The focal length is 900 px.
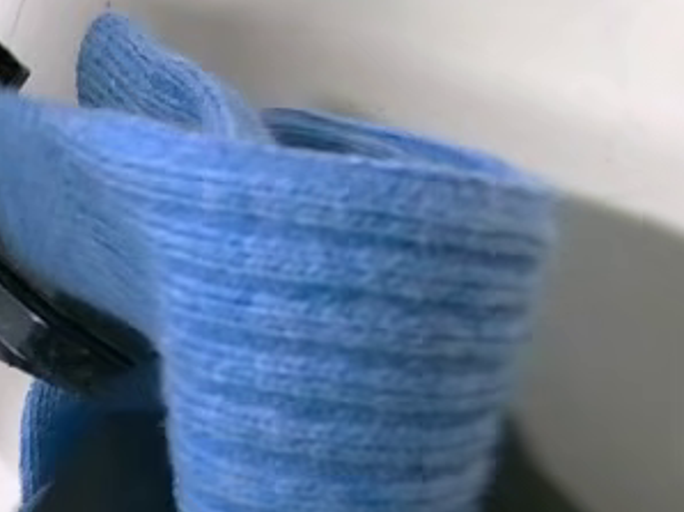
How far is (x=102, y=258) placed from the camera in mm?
80

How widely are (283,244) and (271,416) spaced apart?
1.1 centimetres

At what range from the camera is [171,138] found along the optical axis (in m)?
0.06

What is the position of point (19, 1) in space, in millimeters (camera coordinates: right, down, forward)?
(-88, -70, 237)

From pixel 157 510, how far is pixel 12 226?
51mm

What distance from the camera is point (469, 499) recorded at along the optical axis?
0.06 meters

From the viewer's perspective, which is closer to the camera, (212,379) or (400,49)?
(212,379)

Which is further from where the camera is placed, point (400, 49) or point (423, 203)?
point (400, 49)

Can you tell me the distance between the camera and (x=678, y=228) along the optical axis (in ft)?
0.36

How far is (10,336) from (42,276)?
0.01 m

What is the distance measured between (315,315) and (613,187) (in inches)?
2.73

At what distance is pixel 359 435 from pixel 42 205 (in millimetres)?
49

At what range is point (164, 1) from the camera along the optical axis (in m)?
0.19

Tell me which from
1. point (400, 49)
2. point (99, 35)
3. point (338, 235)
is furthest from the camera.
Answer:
point (400, 49)

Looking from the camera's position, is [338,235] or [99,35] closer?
[338,235]

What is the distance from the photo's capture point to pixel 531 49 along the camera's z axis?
0.427 ft

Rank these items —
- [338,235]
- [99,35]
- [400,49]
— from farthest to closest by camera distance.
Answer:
[400,49] > [99,35] > [338,235]

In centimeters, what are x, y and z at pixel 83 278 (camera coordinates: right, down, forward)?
(-2.7, 0.2, 9.2)

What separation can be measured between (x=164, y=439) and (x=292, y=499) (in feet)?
0.06

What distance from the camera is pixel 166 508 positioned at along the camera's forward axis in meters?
0.06

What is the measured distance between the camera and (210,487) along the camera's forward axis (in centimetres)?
5.9

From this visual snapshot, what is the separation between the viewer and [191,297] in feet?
0.19

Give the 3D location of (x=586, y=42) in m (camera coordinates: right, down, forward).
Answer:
(0.032, -0.028, 0.125)
